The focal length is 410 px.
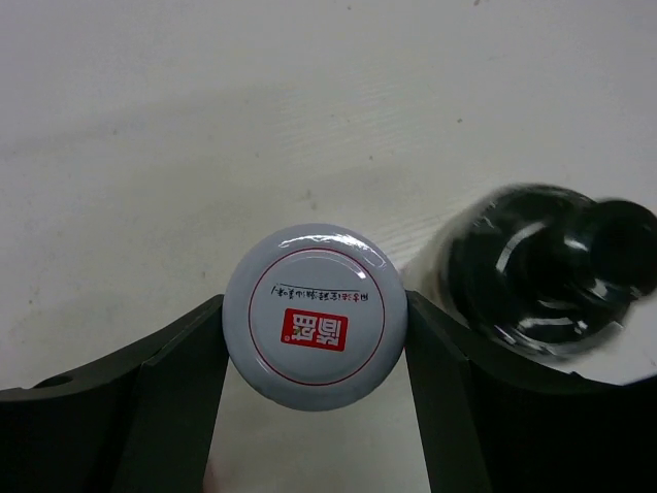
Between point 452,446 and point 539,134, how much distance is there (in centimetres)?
22.4

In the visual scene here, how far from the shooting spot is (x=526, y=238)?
0.376 feet

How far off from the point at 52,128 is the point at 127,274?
0.11 m

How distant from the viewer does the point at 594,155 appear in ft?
0.81

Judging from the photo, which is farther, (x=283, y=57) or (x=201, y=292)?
(x=283, y=57)

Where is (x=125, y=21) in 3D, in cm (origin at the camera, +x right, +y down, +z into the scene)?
(-13.8, -15.4, 27.5)

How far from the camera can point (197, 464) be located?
0.11 metres

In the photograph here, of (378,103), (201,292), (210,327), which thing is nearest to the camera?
(210,327)

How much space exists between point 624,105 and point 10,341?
397mm

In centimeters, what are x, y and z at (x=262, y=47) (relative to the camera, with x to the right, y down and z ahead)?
(-4.4, -13.1, 26.8)

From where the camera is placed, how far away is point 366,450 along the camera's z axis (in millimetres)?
213

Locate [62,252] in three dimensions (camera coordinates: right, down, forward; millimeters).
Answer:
(-159, 3, 240)

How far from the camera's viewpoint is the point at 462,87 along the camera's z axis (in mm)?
259

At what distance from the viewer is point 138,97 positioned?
10.32 inches

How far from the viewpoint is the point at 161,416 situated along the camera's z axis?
86 millimetres

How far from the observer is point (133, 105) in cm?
26.1

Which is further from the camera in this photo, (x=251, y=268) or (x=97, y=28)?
(x=97, y=28)

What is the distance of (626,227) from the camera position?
3.58 inches

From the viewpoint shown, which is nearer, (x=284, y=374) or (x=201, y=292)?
(x=284, y=374)

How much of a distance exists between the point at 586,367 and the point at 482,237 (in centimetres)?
15.2

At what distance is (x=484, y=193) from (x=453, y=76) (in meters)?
0.08

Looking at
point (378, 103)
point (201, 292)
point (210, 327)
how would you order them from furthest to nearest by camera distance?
point (378, 103) > point (201, 292) > point (210, 327)

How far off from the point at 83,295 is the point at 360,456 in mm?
181
